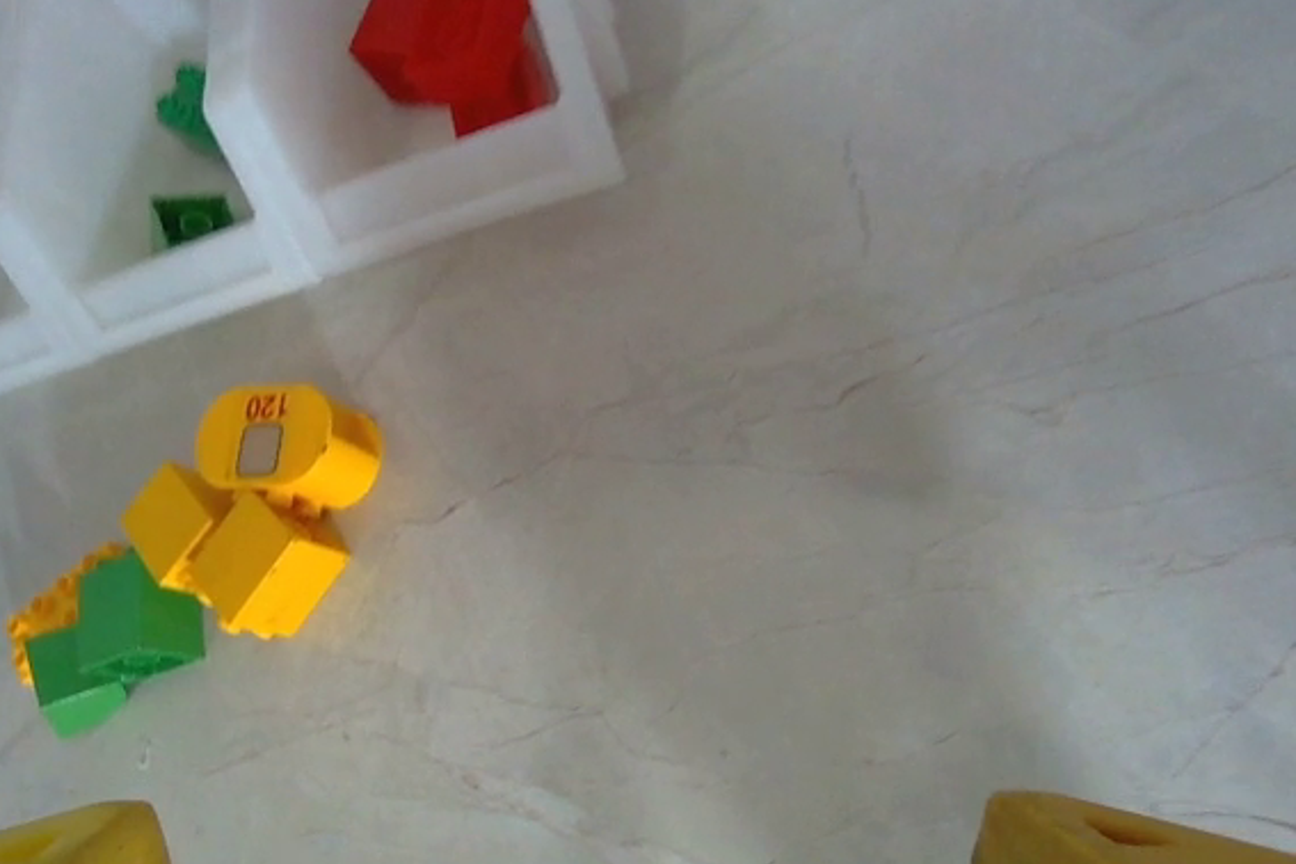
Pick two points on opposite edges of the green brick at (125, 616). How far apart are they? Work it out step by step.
True span ≈ 4.4 cm
Opposite edges: (78, 620), (201, 612)
Span in pixels = √((201 - 78)² + (620 - 612)²) = 123 px
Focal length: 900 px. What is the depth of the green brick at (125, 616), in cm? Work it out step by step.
Distance = focal length × true span / span in pixels = 900 × 4.4 / 123 = 32.2 cm
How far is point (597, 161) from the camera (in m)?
0.284
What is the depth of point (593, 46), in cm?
29.6
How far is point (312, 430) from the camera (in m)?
0.310
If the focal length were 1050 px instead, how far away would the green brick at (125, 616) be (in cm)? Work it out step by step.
Distance = focal length × true span / span in pixels = 1050 × 4.4 / 123 = 37.6 cm
